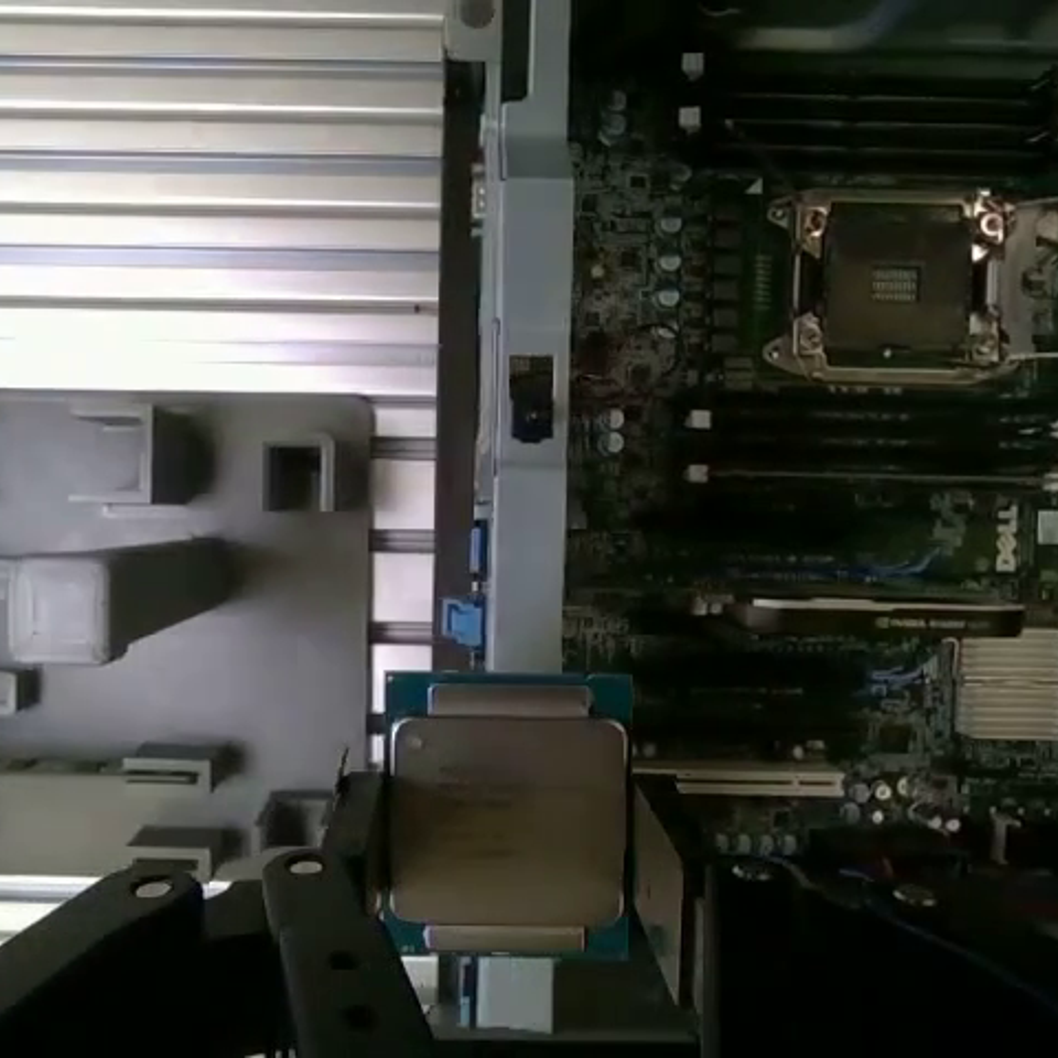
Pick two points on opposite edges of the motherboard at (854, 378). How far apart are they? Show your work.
Physical span ≈ 30.7 cm
Edges: (854, 60), (854, 829)
Apparent span = 829 - 60 = 769 px
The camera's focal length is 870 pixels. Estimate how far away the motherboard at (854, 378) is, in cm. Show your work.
Distance from the camera = focal length * physical span / apparent span = 870 * 30.7 / 769 = 34.7 cm
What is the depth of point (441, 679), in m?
0.162
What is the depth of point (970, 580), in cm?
35.0
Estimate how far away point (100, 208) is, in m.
0.369
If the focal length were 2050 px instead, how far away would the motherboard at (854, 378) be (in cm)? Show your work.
Distance from the camera = focal length * physical span / apparent span = 2050 * 30.7 / 769 = 81.8 cm
